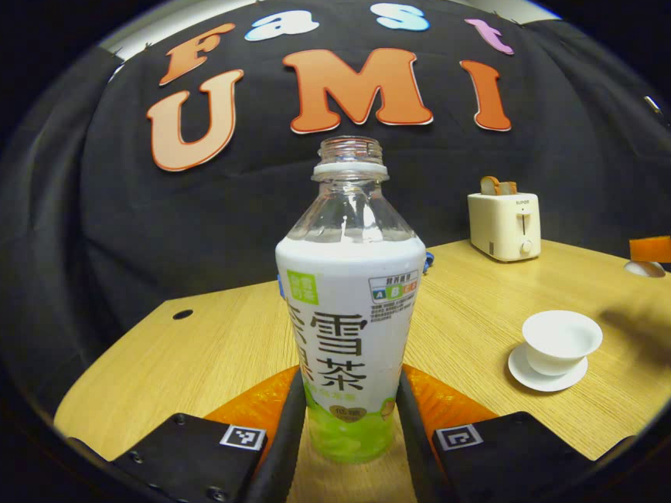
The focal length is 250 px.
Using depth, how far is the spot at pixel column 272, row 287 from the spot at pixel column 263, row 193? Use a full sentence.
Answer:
The distance of the spot at pixel column 272, row 287 from the spot at pixel column 263, row 193 is about 26.8 cm.
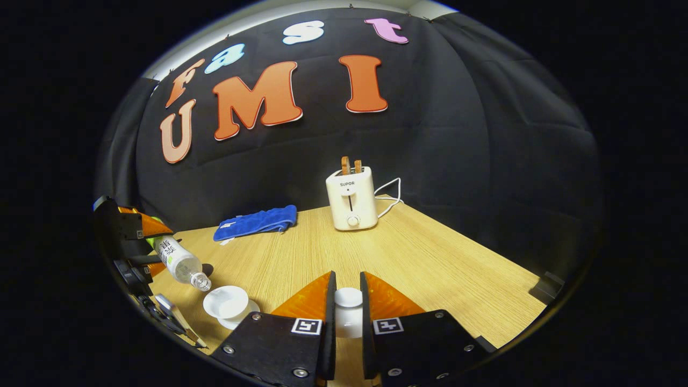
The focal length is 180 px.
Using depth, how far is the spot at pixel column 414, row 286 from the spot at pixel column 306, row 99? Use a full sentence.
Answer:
The distance of the spot at pixel column 414, row 286 from the spot at pixel column 306, row 99 is about 68.1 cm.
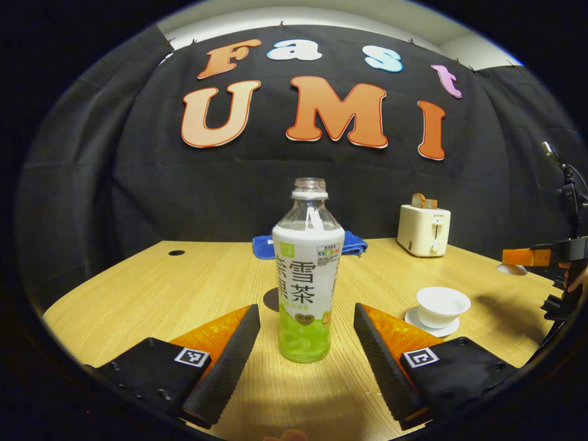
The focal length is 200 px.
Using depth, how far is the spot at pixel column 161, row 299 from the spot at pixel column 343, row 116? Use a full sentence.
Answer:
The distance of the spot at pixel column 161, row 299 from the spot at pixel column 343, row 116 is about 77.0 cm.
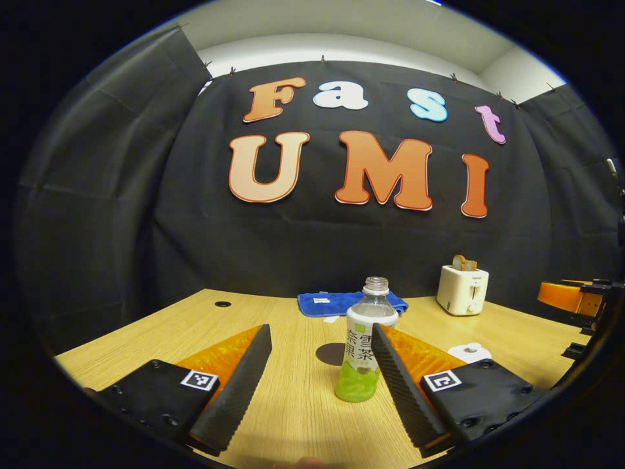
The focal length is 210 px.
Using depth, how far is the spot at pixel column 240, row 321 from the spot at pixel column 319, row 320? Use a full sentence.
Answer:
The distance of the spot at pixel column 240, row 321 from the spot at pixel column 319, row 320 is about 22.1 cm.
